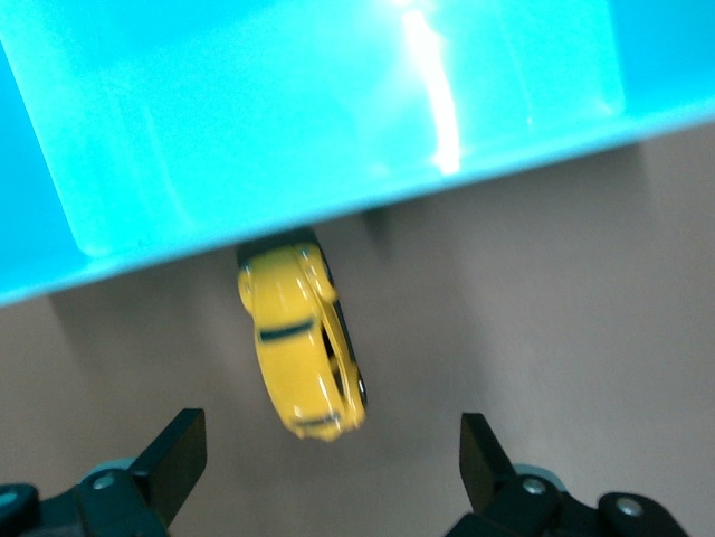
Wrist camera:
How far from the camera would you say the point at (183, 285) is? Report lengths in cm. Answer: 24.5 centimeters.
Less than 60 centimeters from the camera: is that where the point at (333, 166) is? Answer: Yep.
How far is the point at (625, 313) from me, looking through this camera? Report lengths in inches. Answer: 8.8 inches.
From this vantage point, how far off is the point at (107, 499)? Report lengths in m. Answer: 0.097 meters.
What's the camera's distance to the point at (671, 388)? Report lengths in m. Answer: 0.229 meters.
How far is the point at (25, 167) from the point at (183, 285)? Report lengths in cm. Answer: 10.1 centimeters.
